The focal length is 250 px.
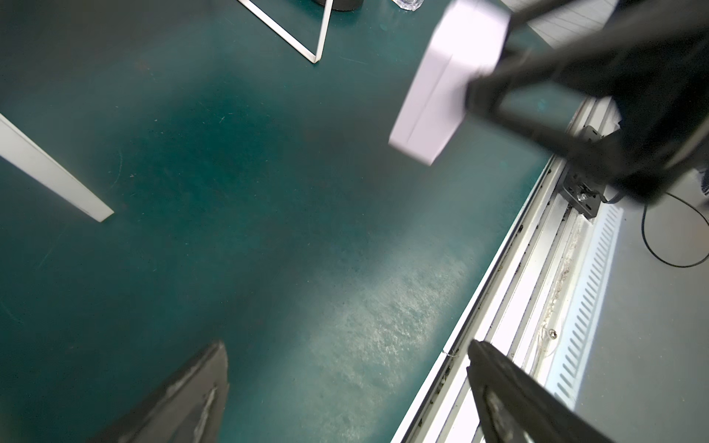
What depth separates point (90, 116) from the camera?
229 millimetres

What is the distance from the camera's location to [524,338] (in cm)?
27.4

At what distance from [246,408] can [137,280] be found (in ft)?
0.420

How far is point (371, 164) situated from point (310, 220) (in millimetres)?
103

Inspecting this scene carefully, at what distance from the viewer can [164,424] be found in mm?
65

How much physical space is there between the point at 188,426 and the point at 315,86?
12.79 inches

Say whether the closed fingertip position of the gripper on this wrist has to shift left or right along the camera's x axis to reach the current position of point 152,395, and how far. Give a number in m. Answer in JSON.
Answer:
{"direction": "left", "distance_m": 0.057}

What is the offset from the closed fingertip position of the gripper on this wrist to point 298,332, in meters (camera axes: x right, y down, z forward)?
(-0.046, 0.046, 0.123)

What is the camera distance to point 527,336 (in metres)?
0.276

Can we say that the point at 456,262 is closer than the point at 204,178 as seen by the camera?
No

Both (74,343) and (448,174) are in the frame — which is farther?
(448,174)

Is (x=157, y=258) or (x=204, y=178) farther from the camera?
(x=204, y=178)

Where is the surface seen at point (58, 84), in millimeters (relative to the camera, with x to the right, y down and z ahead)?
(-273, -114, 229)

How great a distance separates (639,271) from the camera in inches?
14.54

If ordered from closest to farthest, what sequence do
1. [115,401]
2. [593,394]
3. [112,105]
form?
[115,401]
[112,105]
[593,394]

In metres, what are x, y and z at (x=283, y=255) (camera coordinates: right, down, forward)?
(-0.064, 0.036, 0.236)

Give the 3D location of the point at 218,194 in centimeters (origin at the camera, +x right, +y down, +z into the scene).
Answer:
(-12.8, -1.8, 23.8)

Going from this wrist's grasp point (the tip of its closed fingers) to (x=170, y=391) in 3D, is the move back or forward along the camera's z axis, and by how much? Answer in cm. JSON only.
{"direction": "back", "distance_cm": 2.3}

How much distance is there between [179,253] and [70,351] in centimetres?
8.6

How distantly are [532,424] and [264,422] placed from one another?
0.646 ft

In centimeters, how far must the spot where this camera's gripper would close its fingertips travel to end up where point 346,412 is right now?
15.4

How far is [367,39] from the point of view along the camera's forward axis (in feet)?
1.245

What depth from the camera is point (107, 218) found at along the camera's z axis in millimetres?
205

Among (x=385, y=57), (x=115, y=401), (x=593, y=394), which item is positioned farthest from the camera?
(x=385, y=57)

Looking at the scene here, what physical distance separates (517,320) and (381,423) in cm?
18.6

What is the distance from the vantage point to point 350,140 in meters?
0.305

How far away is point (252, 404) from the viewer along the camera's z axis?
19.2cm
